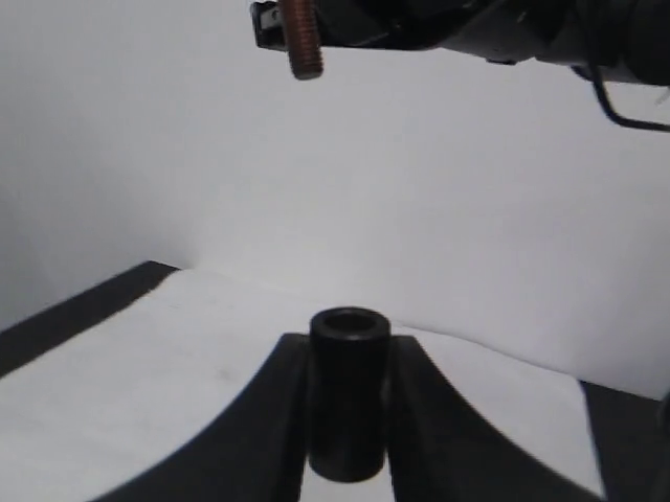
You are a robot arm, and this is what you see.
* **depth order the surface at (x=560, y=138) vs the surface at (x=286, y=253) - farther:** The surface at (x=286, y=253).
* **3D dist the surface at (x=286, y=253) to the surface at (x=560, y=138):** 0.377 m.
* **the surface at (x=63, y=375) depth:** 0.556 m.
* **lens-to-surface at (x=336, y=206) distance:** 0.675 m.
